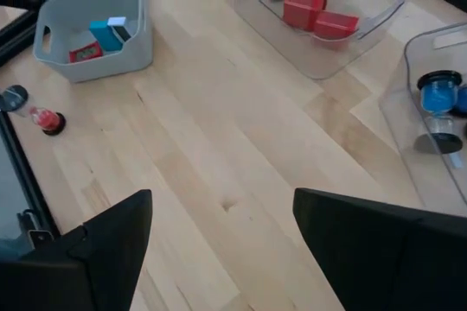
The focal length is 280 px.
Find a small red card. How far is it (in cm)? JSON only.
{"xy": [94, 48], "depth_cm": 54.8}
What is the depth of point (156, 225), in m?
0.421
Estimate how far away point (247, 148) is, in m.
0.430
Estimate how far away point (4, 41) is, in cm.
61.4
